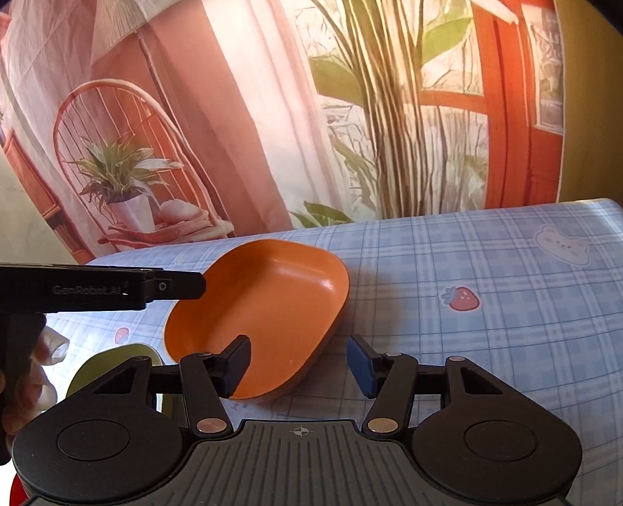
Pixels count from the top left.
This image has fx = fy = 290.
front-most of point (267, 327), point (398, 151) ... point (267, 327)
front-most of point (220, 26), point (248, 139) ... point (220, 26)
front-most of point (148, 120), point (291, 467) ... point (291, 467)
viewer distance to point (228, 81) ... 29 centimetres
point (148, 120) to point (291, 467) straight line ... 46 centimetres
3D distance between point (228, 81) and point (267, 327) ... 29 centimetres
